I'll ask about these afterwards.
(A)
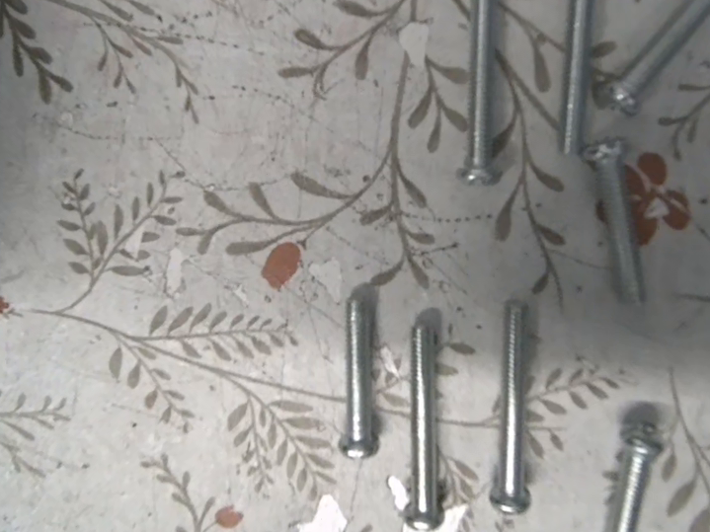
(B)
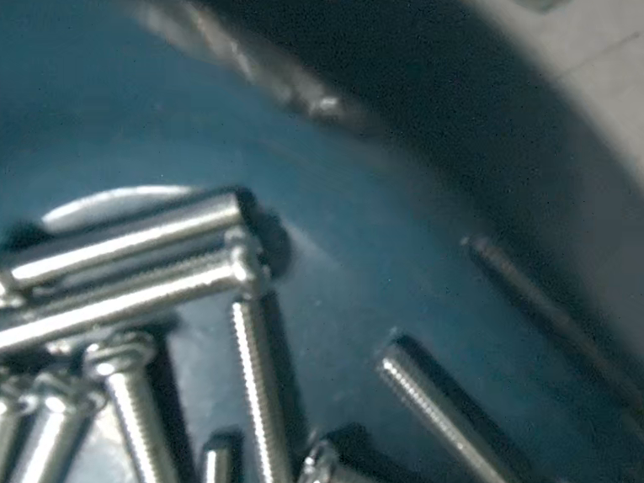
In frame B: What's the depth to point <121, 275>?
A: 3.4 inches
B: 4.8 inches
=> A: 3.4 inches
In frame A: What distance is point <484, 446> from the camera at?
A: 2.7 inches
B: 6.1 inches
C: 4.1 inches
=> B: 6.1 inches
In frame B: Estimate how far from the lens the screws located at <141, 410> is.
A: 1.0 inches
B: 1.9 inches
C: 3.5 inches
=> C: 3.5 inches
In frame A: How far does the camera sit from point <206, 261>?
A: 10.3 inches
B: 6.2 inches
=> B: 6.2 inches
